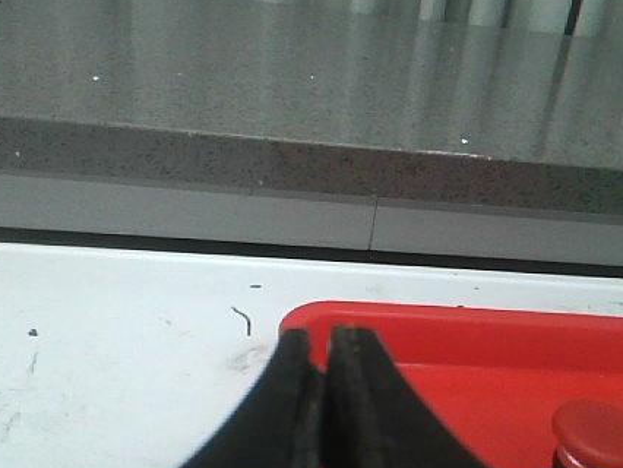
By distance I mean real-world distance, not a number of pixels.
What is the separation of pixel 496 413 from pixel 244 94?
0.338m

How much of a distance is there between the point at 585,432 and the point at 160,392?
8.75 inches

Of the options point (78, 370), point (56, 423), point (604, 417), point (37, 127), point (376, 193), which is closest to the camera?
point (604, 417)

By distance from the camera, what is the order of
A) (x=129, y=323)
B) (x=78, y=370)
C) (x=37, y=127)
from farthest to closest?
(x=37, y=127) > (x=129, y=323) > (x=78, y=370)

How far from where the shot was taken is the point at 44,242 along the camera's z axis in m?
0.539

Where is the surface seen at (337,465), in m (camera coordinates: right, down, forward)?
(0.004, 0.032, 0.101)

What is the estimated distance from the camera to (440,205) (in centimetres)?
54.2

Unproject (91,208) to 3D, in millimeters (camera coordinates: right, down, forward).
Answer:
(-161, -19, 531)

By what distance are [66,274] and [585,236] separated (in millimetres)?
392

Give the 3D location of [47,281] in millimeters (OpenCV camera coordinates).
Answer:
(-176, 31, 487)

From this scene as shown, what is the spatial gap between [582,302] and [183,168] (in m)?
0.312

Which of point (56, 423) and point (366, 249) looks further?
point (366, 249)

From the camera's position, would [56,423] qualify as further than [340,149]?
No

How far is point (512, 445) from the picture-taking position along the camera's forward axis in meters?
0.384

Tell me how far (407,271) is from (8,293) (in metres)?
0.281

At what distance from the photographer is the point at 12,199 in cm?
52.4

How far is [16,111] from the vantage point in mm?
498

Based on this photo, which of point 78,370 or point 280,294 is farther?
point 280,294

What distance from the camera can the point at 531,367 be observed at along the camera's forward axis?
17.51 inches

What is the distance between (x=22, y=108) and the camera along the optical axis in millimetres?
505

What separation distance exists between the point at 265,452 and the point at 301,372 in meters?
0.025

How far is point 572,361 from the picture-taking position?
44.5cm

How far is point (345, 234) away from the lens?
1.817ft
